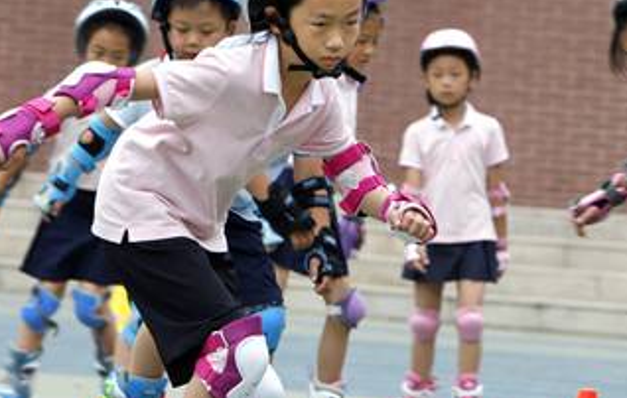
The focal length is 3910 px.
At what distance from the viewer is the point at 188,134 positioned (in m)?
10.7

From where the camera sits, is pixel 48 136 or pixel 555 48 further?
pixel 555 48

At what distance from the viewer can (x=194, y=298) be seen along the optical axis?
10.6m

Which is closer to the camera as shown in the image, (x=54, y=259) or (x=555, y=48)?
(x=54, y=259)

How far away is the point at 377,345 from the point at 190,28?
1705cm

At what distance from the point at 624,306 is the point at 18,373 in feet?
61.6

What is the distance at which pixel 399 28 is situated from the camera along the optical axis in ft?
135

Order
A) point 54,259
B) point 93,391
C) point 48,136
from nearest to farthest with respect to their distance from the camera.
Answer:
point 48,136 < point 54,259 < point 93,391

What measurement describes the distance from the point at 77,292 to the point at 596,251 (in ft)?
65.1

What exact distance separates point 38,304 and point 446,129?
3.64 m

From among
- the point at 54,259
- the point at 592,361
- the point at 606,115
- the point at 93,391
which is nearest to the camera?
the point at 54,259

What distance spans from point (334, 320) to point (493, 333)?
17.9m

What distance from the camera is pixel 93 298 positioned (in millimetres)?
18848

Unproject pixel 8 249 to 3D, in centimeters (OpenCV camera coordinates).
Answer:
(-301, 50, 3865)

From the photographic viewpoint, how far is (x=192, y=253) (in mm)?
10711

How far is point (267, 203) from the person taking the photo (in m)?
14.4

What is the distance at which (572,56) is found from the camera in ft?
134

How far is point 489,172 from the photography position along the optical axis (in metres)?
21.2

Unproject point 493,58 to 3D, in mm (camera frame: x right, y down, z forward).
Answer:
(1890, -1477, 40942)

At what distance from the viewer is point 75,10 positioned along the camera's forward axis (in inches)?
1662

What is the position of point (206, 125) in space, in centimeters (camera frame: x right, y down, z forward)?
(-29, -20, 1062)

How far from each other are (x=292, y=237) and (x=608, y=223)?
26.8 m

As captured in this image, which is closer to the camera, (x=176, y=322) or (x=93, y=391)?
(x=176, y=322)
